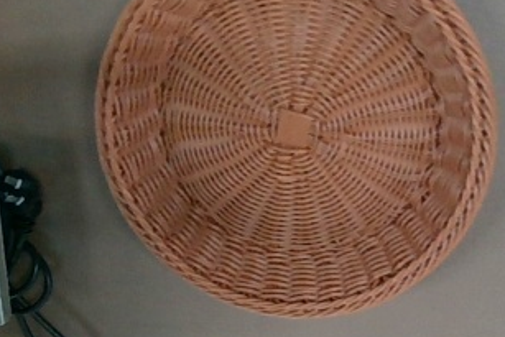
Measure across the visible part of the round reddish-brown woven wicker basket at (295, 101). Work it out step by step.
Real size: about 28.5 cm
Edges: (97, 119), (494, 119)
Apparent size = 494 - 97 = 397 px
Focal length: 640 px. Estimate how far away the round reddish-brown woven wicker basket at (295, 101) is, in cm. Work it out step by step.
Distance from the camera = focal length * real size / apparent size = 640 * 28.5 / 397 = 45.9 cm
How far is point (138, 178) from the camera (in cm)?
50.4
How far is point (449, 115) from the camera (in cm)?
47.1
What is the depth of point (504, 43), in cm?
46.9
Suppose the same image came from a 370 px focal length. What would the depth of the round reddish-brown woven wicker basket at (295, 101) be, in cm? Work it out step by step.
Distance from the camera = focal length * real size / apparent size = 370 * 28.5 / 397 = 26.6 cm
